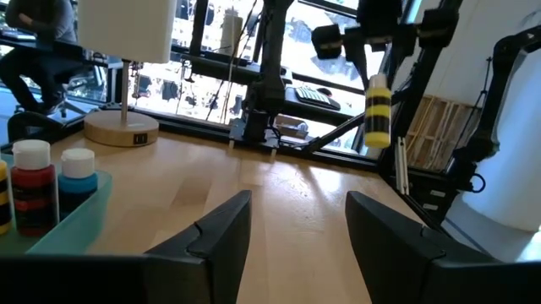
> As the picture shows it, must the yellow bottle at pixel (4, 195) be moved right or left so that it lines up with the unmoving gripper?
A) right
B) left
A) right
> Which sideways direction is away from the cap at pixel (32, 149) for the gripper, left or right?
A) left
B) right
B) right
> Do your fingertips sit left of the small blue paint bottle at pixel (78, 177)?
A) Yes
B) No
B) No
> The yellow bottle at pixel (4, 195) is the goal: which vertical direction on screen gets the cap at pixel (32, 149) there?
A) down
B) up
A) down
